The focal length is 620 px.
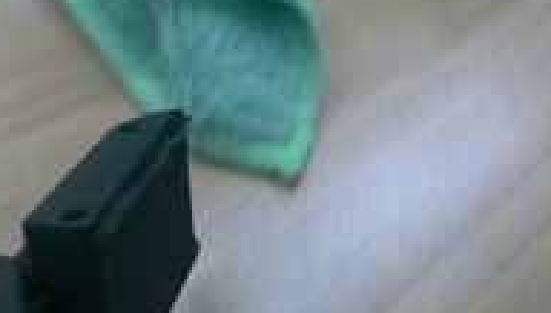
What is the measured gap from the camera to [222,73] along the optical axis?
14.1 cm

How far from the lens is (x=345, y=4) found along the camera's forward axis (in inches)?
6.53

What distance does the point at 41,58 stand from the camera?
6.15 inches

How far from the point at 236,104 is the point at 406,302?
5.7 centimetres

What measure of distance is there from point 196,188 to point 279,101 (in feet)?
0.09

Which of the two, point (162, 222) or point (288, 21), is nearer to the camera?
point (162, 222)

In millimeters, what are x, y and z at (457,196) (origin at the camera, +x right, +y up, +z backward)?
(41, -9, -137)

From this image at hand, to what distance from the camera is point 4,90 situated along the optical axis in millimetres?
152

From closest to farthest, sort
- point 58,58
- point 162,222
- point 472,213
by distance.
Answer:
point 162,222
point 472,213
point 58,58

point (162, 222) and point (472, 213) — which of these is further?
point (472, 213)

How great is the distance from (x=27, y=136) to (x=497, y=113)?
0.361ft

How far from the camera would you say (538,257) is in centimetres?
12.9

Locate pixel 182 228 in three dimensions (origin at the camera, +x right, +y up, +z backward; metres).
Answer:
(-0.014, -0.011, -0.100)

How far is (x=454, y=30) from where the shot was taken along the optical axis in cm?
16.1

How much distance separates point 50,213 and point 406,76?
0.335 ft

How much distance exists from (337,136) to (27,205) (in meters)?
0.07

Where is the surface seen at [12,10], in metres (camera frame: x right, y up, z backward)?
(-0.065, 0.037, -0.164)

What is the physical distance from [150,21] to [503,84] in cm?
8.8

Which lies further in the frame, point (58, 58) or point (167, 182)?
point (58, 58)

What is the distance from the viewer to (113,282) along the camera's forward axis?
2.96 inches

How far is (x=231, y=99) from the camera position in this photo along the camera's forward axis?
14.1 cm

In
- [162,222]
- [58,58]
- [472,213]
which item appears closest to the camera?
[162,222]

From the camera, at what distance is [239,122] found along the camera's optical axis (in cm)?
14.1
